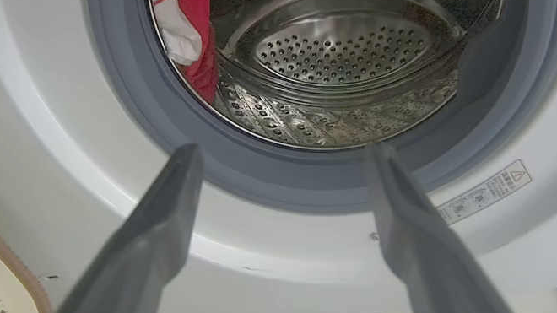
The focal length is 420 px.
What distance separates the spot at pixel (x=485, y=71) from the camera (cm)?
About 33.4 centimetres.
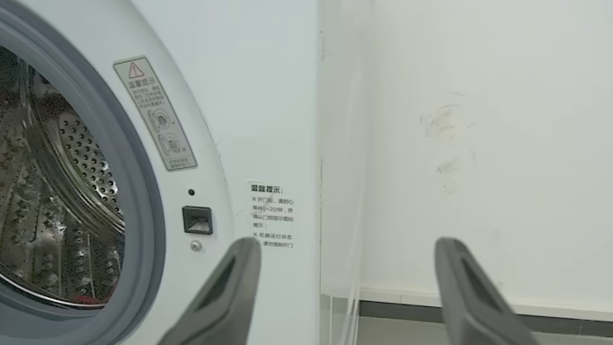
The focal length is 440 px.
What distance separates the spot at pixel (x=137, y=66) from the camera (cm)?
About 32.8 centimetres.
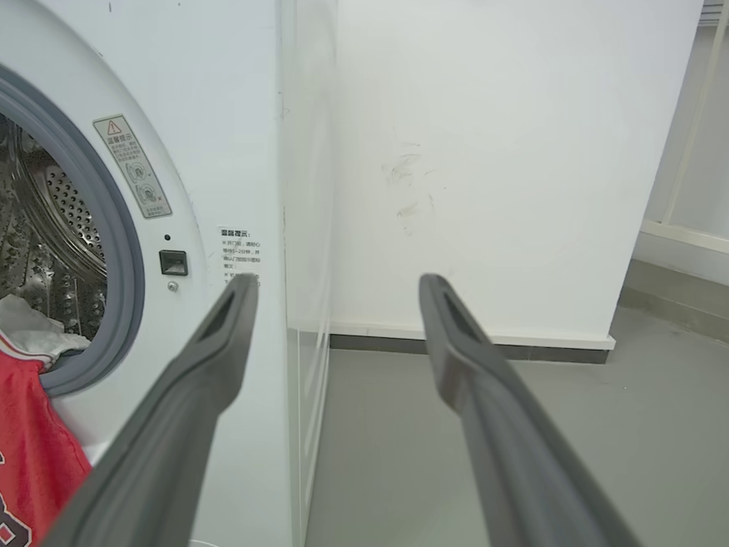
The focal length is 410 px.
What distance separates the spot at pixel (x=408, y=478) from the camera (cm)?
About 74.3 centimetres.
